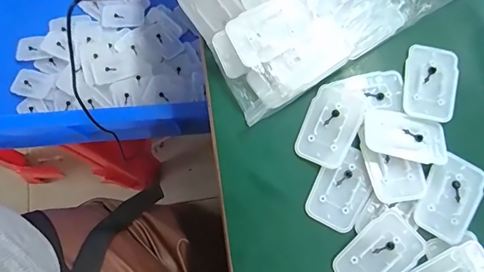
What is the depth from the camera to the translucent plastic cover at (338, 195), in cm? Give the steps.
Edge pixels: (360, 151), (322, 223)
Actual span parallel to the image plane ≈ 6.9 cm
Span in pixels = √((360 - 322)² + (223 - 151)²) = 81 px
Focal length ≈ 370 px
Distance = focal length · actual span / span in pixels = 370 · 6.9 / 81 = 31.5 cm
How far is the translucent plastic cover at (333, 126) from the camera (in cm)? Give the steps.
Edge pixels: (345, 90), (314, 163)
Actual span parallel to the image plane ≈ 6.8 cm
Span in pixels = √((345 - 314)² + (163 - 90)²) = 79 px
Distance = focal length · actual span / span in pixels = 370 · 6.8 / 79 = 31.8 cm
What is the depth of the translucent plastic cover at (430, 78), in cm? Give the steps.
Edge pixels: (431, 46), (431, 120)
Actual span parallel to the image plane ≈ 6.4 cm
Span in pixels = 120 - 46 = 74 px
Distance = focal length · actual span / span in pixels = 370 · 6.4 / 74 = 32.0 cm
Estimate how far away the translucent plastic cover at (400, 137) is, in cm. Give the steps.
Edge pixels: (364, 126), (446, 146)
Actual span parallel to the image plane ≈ 7.1 cm
Span in pixels = √((446 - 364)² + (146 - 126)²) = 84 px
Distance = focal length · actual span / span in pixels = 370 · 7.1 / 84 = 31.3 cm
